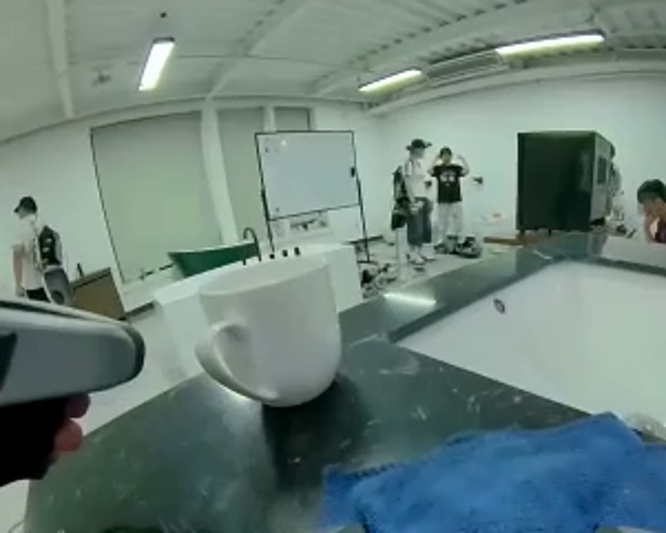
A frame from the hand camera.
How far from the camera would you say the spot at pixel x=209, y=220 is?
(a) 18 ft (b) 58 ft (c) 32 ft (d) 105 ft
(a) 18 ft
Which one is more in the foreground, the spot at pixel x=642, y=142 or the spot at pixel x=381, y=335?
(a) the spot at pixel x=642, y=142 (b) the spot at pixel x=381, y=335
(b) the spot at pixel x=381, y=335
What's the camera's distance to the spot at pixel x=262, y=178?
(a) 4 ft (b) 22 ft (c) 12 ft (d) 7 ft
(c) 12 ft
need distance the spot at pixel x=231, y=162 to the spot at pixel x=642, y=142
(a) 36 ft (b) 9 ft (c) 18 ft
(c) 18 ft
